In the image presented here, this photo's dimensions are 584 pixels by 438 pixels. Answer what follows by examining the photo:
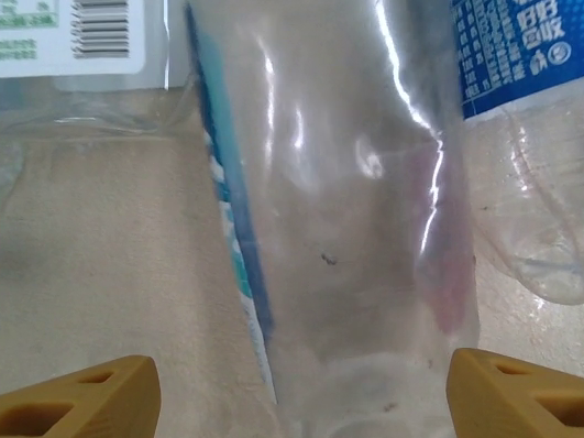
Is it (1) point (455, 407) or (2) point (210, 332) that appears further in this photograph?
(2) point (210, 332)

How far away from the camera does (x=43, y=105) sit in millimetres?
106

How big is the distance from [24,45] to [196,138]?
0.178ft

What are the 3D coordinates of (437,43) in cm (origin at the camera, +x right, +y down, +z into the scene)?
(3.1, -3.8, 9.1)

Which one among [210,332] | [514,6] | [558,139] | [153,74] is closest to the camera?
[514,6]

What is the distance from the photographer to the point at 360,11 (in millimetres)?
89

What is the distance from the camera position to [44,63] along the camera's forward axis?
10.2cm

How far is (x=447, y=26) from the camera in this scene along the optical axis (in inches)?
3.65

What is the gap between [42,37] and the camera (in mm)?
101

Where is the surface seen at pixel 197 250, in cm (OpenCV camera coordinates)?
(-3.2, 1.1, 14.7)

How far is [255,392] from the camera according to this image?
0.495 feet

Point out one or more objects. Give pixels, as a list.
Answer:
- clear bottle (333,205)

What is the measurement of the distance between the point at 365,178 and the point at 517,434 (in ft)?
0.174

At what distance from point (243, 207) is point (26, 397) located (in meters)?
0.052

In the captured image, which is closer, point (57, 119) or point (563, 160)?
point (57, 119)

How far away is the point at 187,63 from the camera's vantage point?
0.352ft

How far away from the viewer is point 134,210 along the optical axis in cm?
14.8

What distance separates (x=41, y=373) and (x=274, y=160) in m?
0.133
